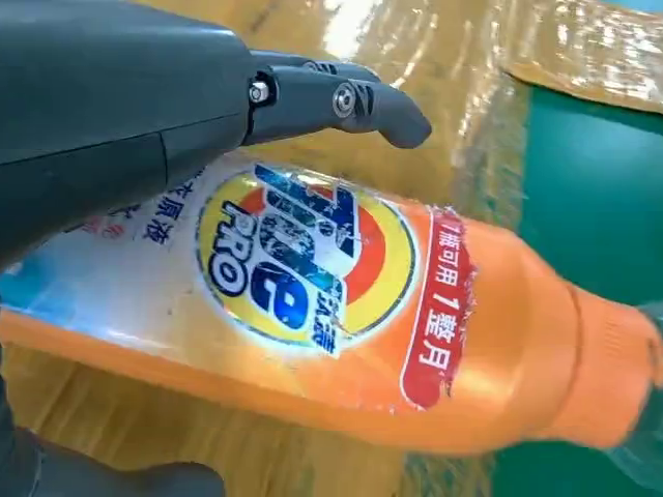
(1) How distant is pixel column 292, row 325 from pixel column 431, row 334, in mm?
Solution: 38
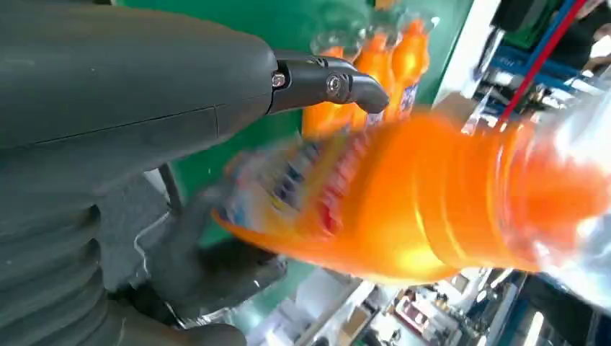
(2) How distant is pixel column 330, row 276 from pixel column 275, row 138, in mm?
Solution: 1523
